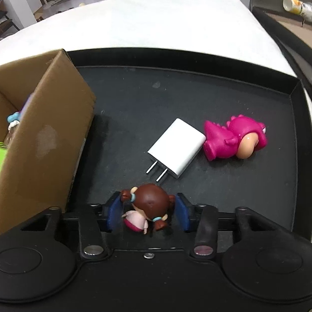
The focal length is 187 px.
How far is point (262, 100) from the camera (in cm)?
20.4
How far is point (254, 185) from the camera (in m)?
0.168
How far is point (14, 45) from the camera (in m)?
0.434
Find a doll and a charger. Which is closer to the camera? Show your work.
Doll: pixel (147, 208), depth ≈ 12.4 cm
Charger: pixel (175, 148), depth ≈ 17.5 cm
Comparison: 12.4 < 17.5
Closer: doll
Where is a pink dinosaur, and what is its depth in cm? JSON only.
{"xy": [233, 140], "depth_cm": 15.7}
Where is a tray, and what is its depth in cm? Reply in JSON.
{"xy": [205, 91], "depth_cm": 21.9}
